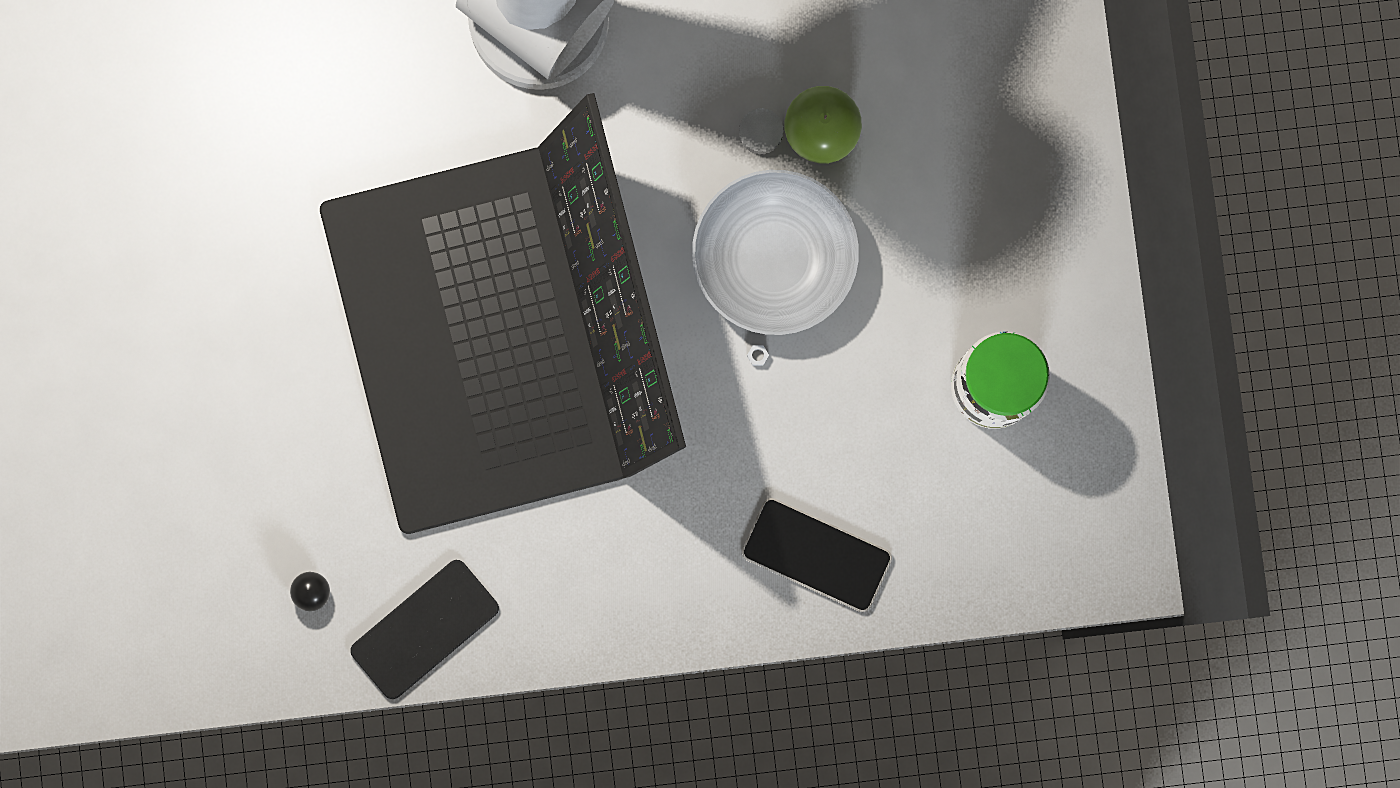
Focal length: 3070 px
Prompt: What is the distance between the camera and the point at (529, 418), in centimetres? Just the number.
Response: 310

Prompt: camera to the ball @ (310, 591) distance pls
Give it in centimetres. Just the number.
Response: 305

Prompt: Distance between the bowl @ (775, 252) and the point at (606, 545) please
Give it in centimetres. Just the number.
Response: 34

Prompt: From the camera, how far is the point at (606, 545), in centimetres? Just the number.
Response: 310

Prompt: camera to the phone @ (424, 629) distance pls
Give it in centimetres. Just the number.
Response: 308

Prompt: In this image, is the point at (1010, 91) over 500 centimetres away from the camera?
Response: no

Prompt: Does the point at (436, 706) lie farther from the camera than the point at (300, 575)?
Response: yes

